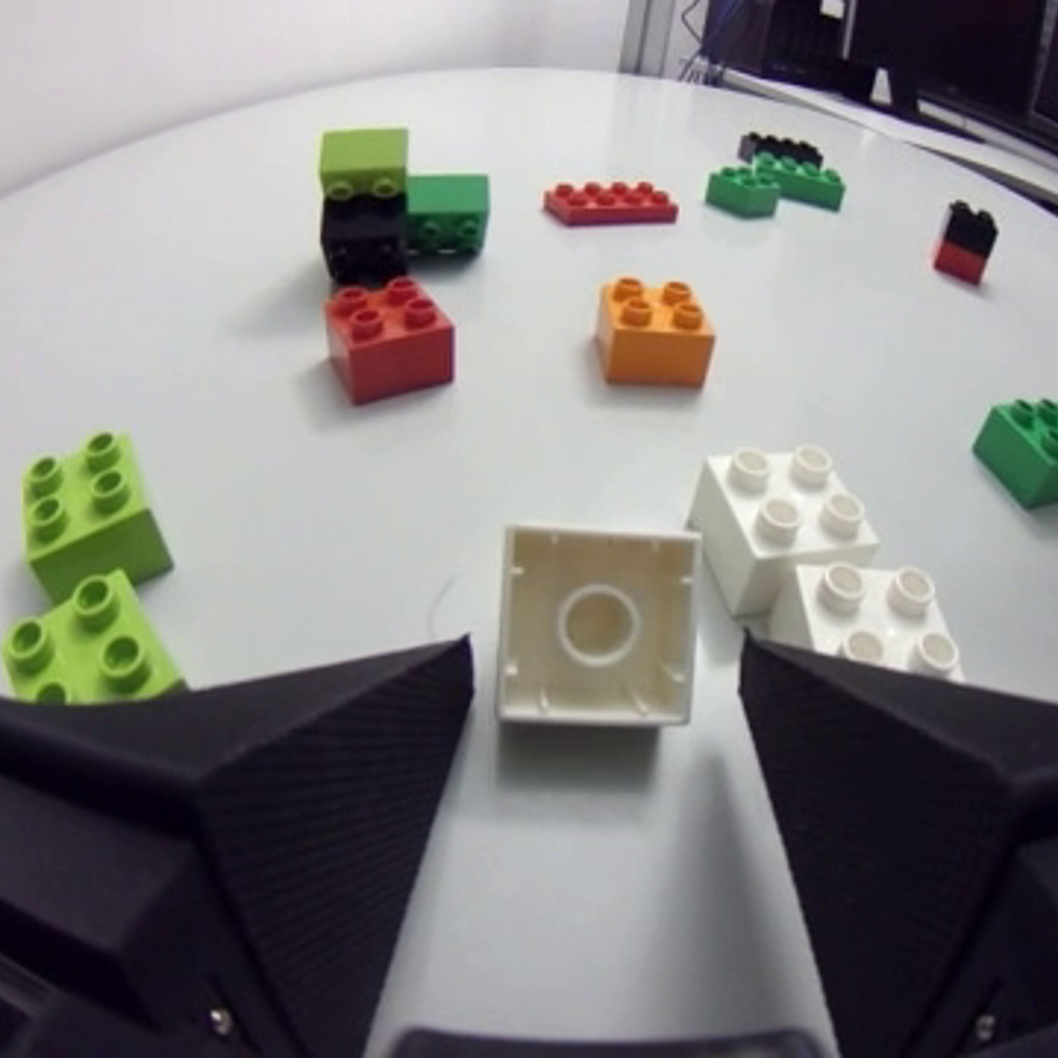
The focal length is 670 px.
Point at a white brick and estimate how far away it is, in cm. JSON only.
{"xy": [595, 624], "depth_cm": 10.5}
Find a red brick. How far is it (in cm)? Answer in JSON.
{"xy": [389, 336], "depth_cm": 17.2}
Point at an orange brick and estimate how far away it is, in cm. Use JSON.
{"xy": [656, 327], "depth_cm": 19.4}
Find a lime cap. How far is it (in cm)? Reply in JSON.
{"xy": [365, 157], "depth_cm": 20.0}
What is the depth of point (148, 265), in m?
0.241
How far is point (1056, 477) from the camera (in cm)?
17.6
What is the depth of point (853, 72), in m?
1.284
